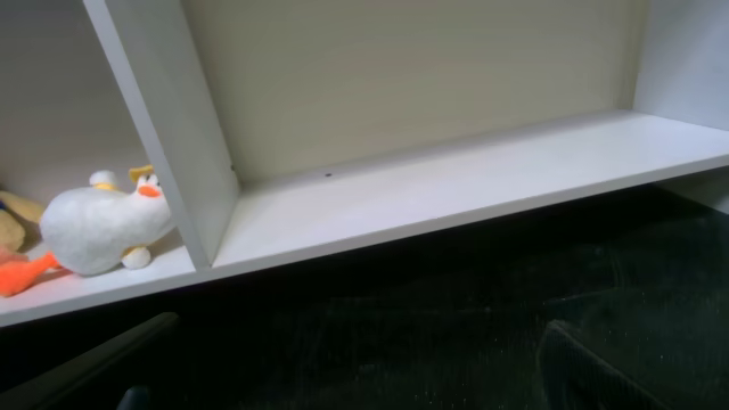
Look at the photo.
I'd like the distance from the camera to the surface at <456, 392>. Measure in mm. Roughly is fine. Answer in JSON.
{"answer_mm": 267}
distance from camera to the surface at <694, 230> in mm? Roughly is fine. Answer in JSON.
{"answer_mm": 377}
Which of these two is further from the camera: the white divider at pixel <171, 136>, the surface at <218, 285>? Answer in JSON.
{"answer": "surface at <218, 285>"}
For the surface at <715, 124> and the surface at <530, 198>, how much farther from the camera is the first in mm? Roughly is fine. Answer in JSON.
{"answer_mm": 71}
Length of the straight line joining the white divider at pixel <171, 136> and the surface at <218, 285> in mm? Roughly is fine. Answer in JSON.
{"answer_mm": 215}
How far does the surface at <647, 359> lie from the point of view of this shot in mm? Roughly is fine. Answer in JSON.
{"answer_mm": 263}
